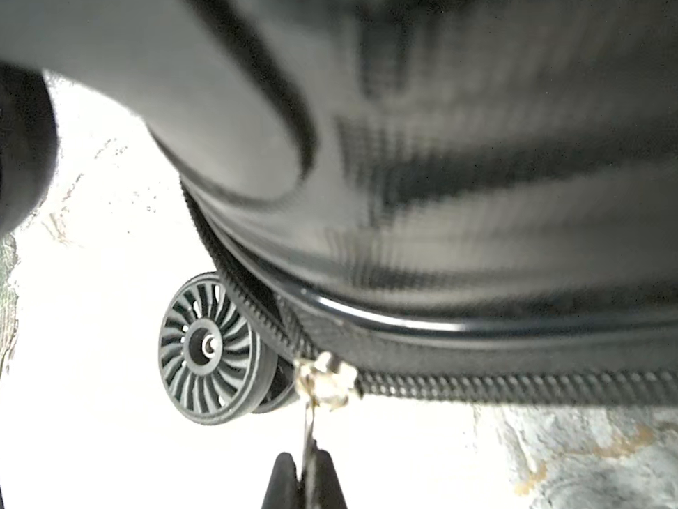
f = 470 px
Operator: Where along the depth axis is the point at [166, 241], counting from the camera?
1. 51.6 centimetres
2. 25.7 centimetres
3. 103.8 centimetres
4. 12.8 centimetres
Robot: 2.
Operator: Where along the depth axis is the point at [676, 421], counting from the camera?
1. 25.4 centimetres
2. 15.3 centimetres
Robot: 2.
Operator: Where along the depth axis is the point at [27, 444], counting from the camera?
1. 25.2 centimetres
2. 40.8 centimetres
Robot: 1.
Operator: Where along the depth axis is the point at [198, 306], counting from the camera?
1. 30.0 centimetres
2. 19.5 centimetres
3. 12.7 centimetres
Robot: 2.
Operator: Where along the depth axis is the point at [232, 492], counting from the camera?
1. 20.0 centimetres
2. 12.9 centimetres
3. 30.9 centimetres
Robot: 1.
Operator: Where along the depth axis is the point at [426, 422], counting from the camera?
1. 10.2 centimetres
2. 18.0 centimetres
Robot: 2.
